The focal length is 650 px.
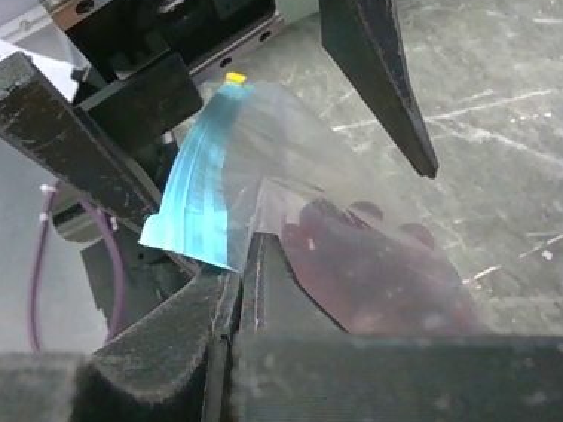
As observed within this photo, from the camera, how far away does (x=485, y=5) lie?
2.039 feet

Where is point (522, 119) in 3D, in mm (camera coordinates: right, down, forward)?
(214, -82, 570)

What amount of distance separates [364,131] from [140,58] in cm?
40.1

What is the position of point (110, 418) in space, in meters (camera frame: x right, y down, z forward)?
(-0.011, 0.013, 0.041)

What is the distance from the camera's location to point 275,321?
0.298 feet

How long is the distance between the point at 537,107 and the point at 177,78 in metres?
0.426

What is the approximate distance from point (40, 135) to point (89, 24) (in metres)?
0.043

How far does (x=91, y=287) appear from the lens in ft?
2.056

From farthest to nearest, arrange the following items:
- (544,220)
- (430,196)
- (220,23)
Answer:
(430,196), (544,220), (220,23)

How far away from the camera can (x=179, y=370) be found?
71mm

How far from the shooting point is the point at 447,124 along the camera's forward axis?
588mm

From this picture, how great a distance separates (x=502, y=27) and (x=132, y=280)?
42.7 centimetres

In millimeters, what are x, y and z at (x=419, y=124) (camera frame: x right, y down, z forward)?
(51, -32, 237)

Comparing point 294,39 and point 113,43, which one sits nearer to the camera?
point 113,43

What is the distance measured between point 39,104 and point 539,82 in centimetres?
50.7

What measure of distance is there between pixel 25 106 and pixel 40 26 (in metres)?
0.673

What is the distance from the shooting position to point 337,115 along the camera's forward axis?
62.2 centimetres

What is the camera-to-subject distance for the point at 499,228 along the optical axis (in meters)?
0.543

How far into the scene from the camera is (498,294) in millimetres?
525

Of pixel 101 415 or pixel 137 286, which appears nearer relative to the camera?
pixel 101 415

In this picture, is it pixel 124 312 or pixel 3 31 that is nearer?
pixel 124 312

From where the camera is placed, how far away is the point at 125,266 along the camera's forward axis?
24.49 inches

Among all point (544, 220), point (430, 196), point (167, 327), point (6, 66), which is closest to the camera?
point (167, 327)
